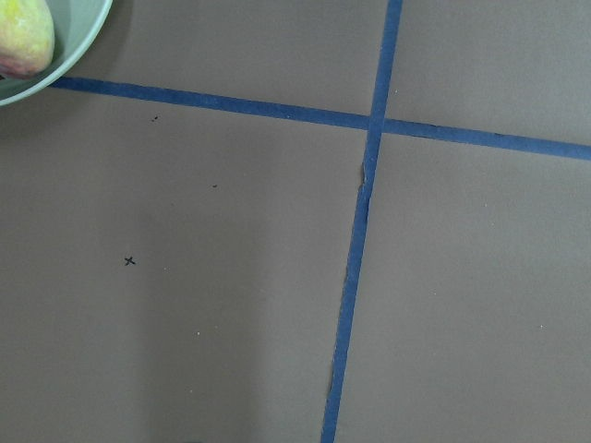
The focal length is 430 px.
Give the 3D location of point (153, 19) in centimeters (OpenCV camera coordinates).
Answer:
(-10.3, -14.4, 30.7)

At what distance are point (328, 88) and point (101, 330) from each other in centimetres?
24.9

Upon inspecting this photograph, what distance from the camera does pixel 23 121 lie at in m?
0.314

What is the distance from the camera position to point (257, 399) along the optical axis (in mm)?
326

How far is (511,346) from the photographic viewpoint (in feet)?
1.049

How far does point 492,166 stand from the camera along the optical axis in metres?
0.310

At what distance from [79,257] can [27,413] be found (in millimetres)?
132

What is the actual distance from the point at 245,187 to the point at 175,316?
11.1 centimetres

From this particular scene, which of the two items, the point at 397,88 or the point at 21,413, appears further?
the point at 21,413

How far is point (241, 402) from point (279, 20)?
0.936ft

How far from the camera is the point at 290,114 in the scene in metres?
0.310

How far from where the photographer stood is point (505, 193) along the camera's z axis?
0.311m

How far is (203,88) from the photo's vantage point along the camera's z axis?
1.017 feet

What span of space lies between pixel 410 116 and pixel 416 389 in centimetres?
20.4

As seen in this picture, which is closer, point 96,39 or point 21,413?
point 96,39

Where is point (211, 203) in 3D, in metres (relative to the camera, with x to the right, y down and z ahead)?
(-0.063, -0.012, 0.316)

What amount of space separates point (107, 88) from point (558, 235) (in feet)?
1.139

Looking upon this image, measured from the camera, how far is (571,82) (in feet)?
1.001

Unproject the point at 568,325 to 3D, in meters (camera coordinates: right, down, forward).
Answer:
(0.203, 0.079, 0.318)

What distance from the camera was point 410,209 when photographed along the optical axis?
1.029ft

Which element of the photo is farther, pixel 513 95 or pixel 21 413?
pixel 21 413
